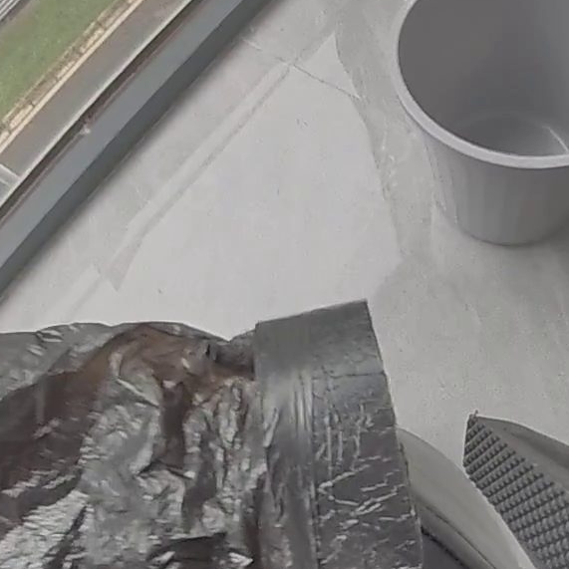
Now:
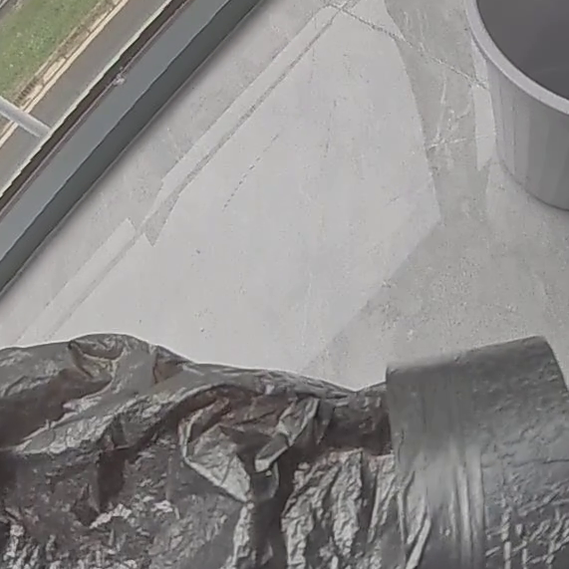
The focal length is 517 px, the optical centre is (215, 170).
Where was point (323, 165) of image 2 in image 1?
[272, 209]
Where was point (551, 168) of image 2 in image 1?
[475, 206]
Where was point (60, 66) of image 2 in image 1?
[27, 113]
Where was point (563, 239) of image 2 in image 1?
[495, 272]
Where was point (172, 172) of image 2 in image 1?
[131, 217]
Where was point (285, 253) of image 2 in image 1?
[237, 291]
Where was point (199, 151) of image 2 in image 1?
[156, 197]
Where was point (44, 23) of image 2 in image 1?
[10, 73]
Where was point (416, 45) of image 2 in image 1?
[358, 96]
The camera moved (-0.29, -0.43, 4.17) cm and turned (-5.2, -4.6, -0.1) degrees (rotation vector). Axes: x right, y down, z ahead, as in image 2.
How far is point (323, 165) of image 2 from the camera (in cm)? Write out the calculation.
Same point in image 1: (272, 209)
Lens distortion: small
Corrected for the turn = (272, 209) rotated by (5.2, 4.6, 0.1) degrees = (314, 162)
Disparity in x = 314 − 323 = -9 px, too small to triangulate
Depth by eye ≈ 62.0 cm
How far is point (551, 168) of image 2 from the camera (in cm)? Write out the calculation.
Same point in image 1: (475, 206)
Lens distortion: too large to triangulate
Depth by eye ≈ 39.4 cm
